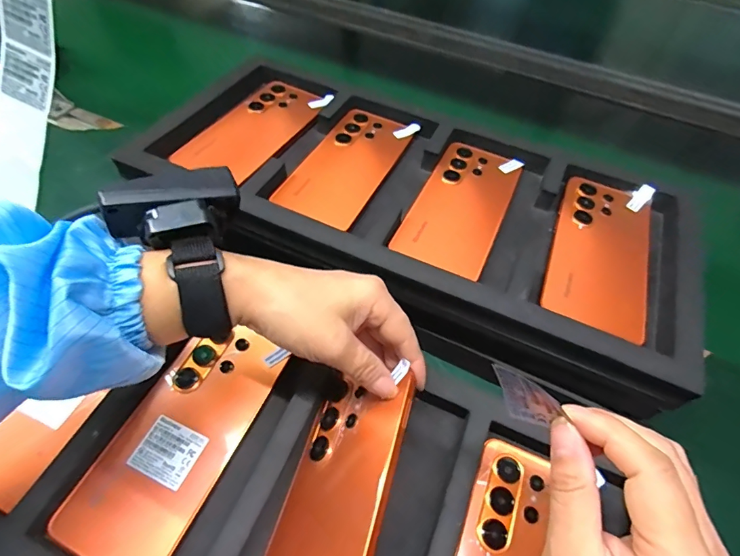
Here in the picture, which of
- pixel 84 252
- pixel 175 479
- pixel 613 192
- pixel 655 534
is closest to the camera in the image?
pixel 655 534

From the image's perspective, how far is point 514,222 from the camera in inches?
15.12

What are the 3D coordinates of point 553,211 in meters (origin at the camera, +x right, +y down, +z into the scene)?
(0.170, -0.061, 0.394)

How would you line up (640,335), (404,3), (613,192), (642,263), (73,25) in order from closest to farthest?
(640,335) → (642,263) → (613,192) → (73,25) → (404,3)

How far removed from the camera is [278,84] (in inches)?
18.99

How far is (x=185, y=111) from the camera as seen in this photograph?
415 mm

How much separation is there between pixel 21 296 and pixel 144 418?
158 mm

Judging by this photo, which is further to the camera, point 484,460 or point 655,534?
point 484,460

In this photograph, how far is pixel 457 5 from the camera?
210.9 cm

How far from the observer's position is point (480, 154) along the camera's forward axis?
428 millimetres

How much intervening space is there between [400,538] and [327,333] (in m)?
0.146

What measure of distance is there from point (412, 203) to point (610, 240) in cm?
17.3

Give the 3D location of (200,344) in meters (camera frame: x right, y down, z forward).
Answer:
(-0.129, 0.050, 0.324)

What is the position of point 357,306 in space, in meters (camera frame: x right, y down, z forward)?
(-0.007, 0.017, 0.248)

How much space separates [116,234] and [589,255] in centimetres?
34.7

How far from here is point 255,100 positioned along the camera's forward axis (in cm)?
45.4

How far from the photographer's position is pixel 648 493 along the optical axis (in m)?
0.158

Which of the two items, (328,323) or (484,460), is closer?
(328,323)

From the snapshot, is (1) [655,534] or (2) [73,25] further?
(2) [73,25]

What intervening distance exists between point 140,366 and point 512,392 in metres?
0.185

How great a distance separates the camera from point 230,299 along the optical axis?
0.745 feet

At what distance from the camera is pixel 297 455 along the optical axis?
0.914 feet

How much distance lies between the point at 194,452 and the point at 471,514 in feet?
0.610
